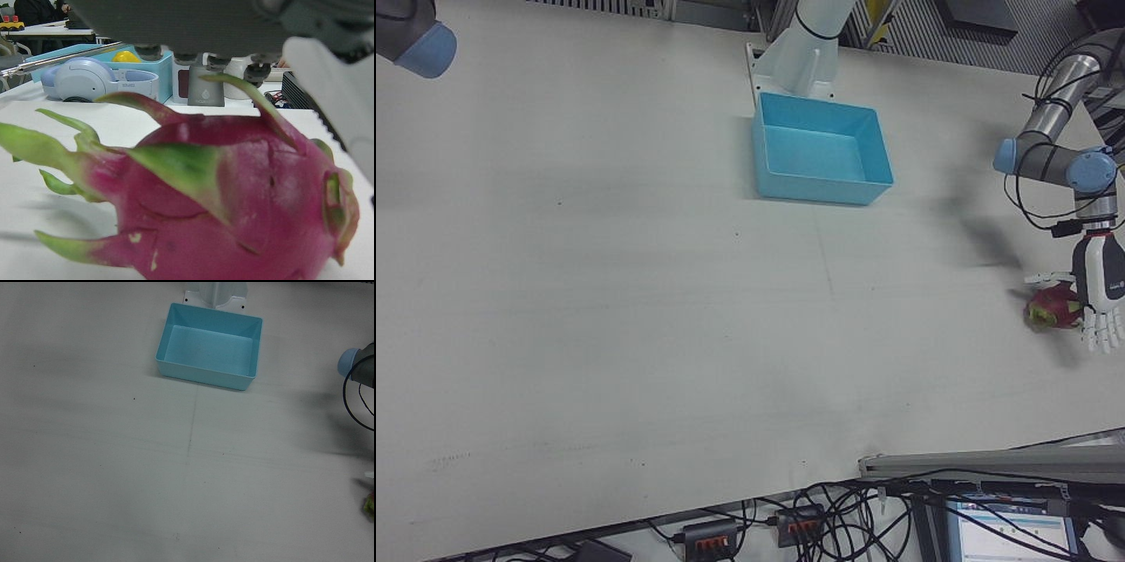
What's the depth of the dragon fruit at column 228, row 209 in this frame? (Unit: cm)
The dragon fruit at column 228, row 209 sits about 12.9cm away.
In three-dimensional space, how far apart are the dragon fruit at column 228, row 209 and pixel column 140, row 279? (Unit: cm)
About 9.8cm.
Please report the distance between the lens and pixel column 334, row 49. (Unit: cm)
It's roughly 7.1cm from the lens.
